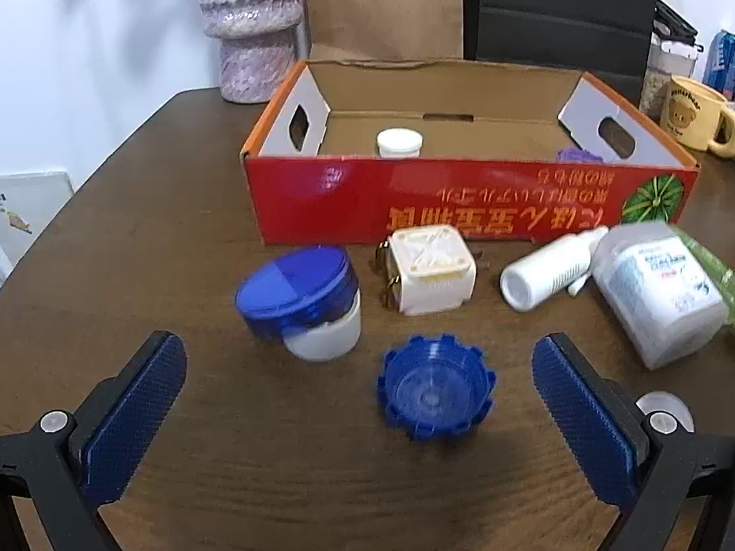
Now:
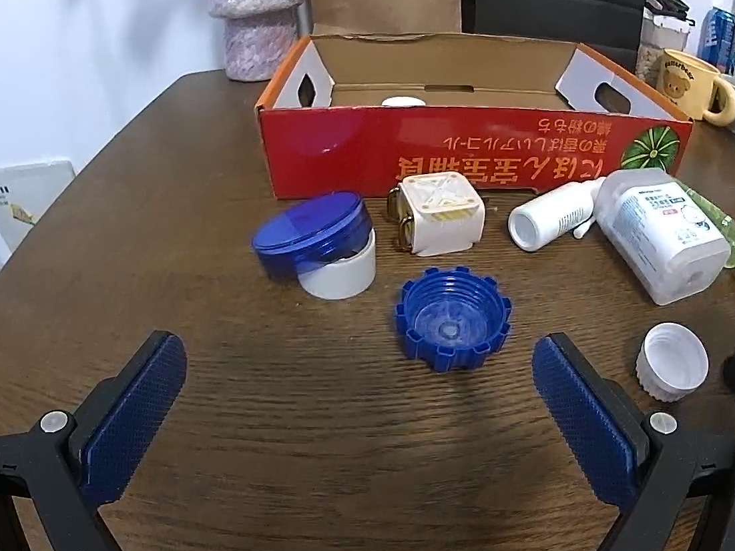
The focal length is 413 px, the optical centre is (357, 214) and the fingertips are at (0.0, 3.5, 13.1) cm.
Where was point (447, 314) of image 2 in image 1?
[430, 381]
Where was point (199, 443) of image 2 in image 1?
[182, 500]
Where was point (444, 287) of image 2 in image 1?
[429, 355]
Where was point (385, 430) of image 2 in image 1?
[363, 498]
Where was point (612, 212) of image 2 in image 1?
[609, 270]
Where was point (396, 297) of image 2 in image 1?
[379, 362]
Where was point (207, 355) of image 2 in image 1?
[191, 413]
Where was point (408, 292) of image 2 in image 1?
[391, 362]
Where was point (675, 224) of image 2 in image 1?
[673, 288]
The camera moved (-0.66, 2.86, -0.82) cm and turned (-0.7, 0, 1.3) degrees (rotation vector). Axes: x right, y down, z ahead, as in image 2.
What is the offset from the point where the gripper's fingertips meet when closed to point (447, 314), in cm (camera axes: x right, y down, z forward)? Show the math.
Match in image 1: (430, 381)
Lens distortion: too large to triangulate
Depth by eye ≈ 18.6 cm
Right of the camera ≈ 4.2 cm
Down from the camera ≈ 4.7 cm
From the fingertips = (right, down, depth) − fingertips = (4.2, 4.7, 18.6) − (0.0, 3.5, 13.1) = (4.2, 1.2, 5.5) cm
Would closing now pinch that exact spot? no
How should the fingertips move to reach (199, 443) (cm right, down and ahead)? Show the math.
Match in image 1: (182, 500)
Lens distortion: too large to triangulate
Depth by eye ≈ 14.6 cm
Right of the camera ≈ -6.7 cm
Down from the camera ≈ 9.7 cm
From the fingertips = (right, down, depth) − fingertips = (-6.7, 9.7, 14.6) − (0.0, 3.5, 13.1) = (-6.7, 6.2, 1.5) cm
Would closing now pinch that exact spot? no
